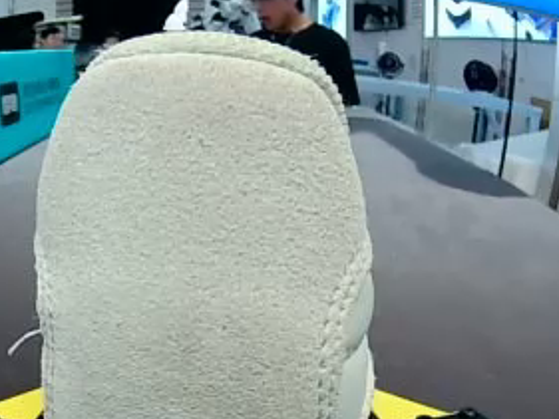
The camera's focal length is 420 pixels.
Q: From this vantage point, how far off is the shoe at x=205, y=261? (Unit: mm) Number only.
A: 59
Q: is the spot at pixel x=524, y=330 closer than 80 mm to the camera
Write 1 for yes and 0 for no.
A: 0
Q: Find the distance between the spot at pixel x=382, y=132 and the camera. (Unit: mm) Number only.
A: 736
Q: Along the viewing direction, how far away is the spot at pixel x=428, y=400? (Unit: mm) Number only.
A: 152
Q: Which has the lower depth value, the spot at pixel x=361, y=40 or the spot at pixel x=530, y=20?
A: spot at pixel x=530, y=20
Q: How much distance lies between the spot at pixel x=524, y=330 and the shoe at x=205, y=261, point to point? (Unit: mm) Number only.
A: 211
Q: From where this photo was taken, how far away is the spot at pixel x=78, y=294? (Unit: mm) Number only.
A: 59
